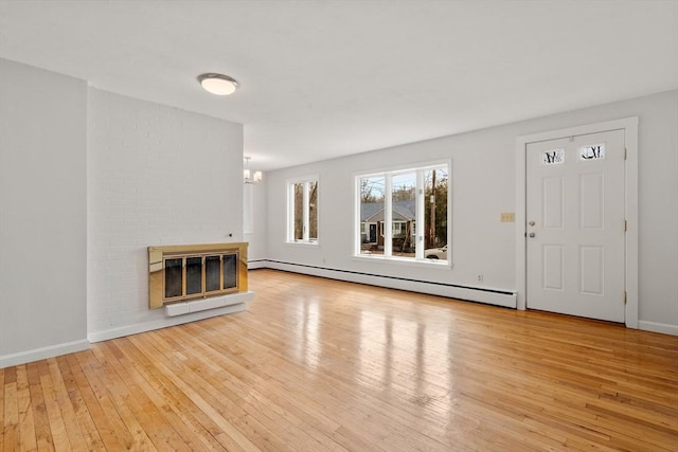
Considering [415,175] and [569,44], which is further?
[415,175]

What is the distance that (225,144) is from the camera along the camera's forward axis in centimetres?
448

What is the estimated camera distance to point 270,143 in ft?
19.0

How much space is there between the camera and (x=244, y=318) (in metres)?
4.22

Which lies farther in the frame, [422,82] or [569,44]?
[422,82]

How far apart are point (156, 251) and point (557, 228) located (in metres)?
4.95

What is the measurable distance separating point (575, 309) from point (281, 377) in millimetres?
3788

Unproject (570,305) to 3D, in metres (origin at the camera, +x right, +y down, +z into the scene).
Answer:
(2.94, 1.01, 4.20)

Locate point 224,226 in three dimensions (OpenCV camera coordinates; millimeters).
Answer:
(-1554, 0, 4469)

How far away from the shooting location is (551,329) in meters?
3.70

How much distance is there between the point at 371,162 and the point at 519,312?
142 inches

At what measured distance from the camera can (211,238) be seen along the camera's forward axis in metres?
4.33

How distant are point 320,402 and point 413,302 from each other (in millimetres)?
3063

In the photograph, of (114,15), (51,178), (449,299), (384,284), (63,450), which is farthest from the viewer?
(384,284)

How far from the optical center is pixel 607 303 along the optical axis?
3932 millimetres

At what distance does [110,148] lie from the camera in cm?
355

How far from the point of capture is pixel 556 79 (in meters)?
3.26

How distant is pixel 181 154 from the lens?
13.4ft

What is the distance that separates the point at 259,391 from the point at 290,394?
237 mm

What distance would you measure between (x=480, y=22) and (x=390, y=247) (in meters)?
4.39

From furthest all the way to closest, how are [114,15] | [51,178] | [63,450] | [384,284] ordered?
1. [384,284]
2. [51,178]
3. [114,15]
4. [63,450]

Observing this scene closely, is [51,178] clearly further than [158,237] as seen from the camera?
No

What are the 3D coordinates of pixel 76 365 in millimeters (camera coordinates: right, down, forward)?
(-2234, 1191, 2816)
